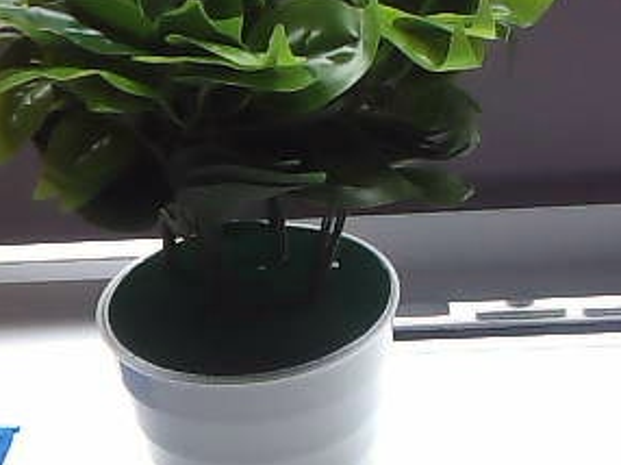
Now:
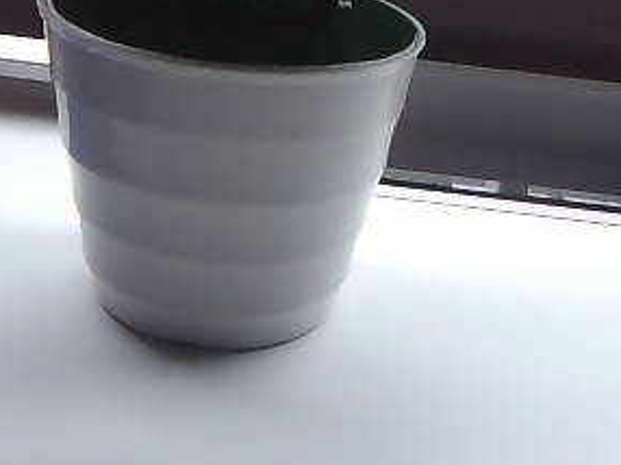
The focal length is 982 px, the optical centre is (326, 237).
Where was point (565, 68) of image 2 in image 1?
[541, 190]
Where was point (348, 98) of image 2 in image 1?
[342, 374]
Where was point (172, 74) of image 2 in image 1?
[208, 390]
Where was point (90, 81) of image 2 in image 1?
[149, 393]
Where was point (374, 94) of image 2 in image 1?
[362, 363]
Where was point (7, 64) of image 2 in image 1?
[68, 267]
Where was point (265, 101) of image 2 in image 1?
[280, 394]
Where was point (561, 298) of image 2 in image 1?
[552, 443]
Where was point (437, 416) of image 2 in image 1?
out of view
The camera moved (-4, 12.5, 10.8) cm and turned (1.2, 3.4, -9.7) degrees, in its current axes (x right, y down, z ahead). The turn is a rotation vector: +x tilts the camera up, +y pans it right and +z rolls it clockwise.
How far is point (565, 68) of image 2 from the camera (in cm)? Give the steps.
In image 1: (541, 190)
Lens distortion: small
Corrected for the turn = (541, 190) rotated by (-1.2, -3.4, 9.7) degrees = (484, 242)
Disparity in y = 242 - 68 = 174 px
Pixels from centre = 242 - 237 = 5 px
Depth = (focal length * move down - pixels from centre * move ahead) / disparity = (982 * 12.5 - 5 * 10.8) / 174 = (12275 - 54) / 174 = 12221 / 174 = 70.2 cm
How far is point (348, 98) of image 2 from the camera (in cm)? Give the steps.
In image 1: (342, 374)
Lens distortion: small
Corrected for the turn = (342, 374) rotated by (-1.2, -3.4, 9.7) degrees = (259, 391)
Disparity in y = 391 - 98 = 293 px
Pixels from centre = 391 - 237 = 154 px
Depth = (focal length * move down - pixels from centre * move ahead) / disparity = (982 * 12.5 - 154 * 10.8) / 293 = (12275 - 1663.2) / 293 = 10611.8 / 293 = 36.2 cm
